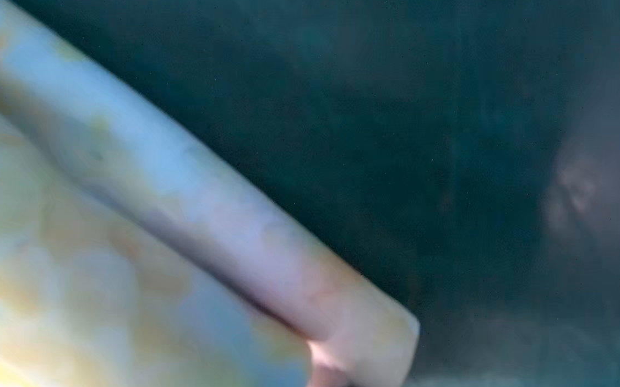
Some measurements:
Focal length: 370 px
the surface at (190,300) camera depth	6.8 cm
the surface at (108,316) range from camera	6.3 cm
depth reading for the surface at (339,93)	6.1 cm
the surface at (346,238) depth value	7.4 cm
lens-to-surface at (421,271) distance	7.3 cm
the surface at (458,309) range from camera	7.5 cm
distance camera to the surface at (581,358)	7.3 cm
